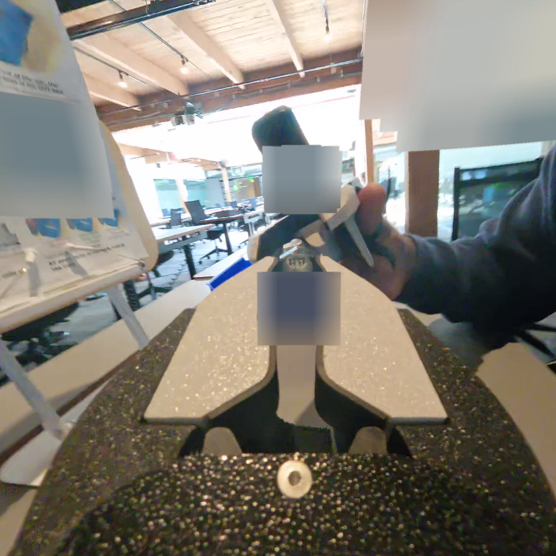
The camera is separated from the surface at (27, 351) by 7ft.
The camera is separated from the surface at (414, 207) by 6ft.
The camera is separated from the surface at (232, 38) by 15ft.
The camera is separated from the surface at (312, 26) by 15ft.
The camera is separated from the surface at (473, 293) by 1ft.
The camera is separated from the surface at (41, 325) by 6ft.
